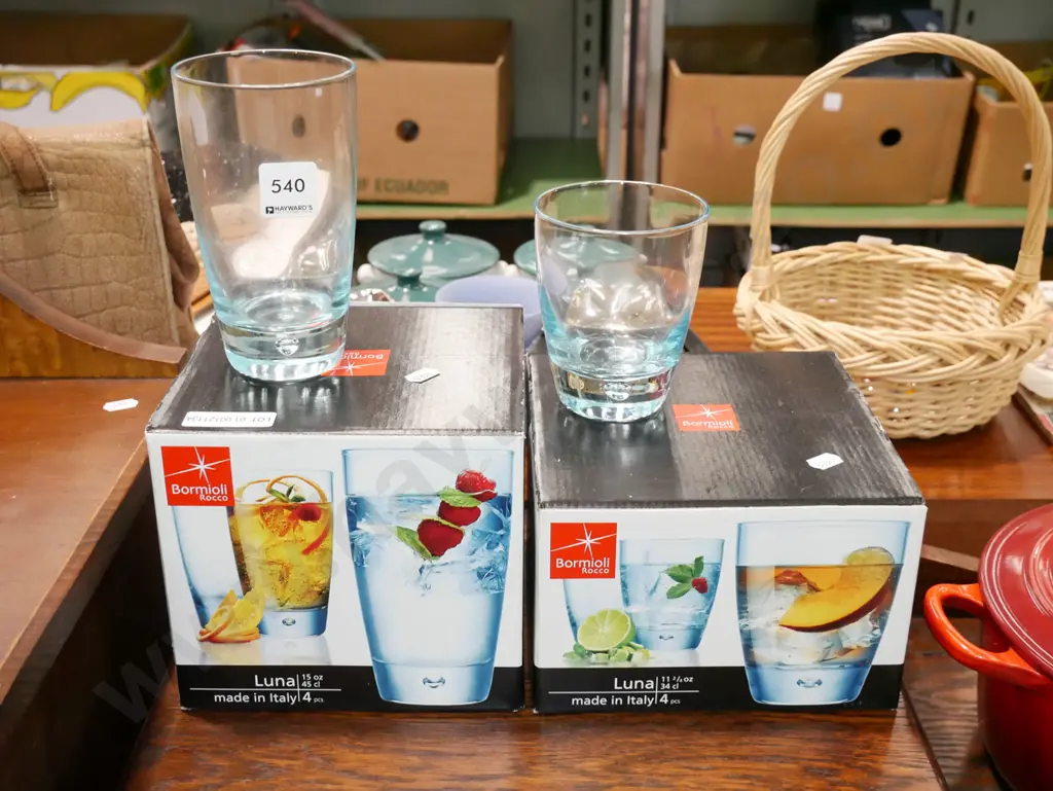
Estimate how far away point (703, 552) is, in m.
0.60
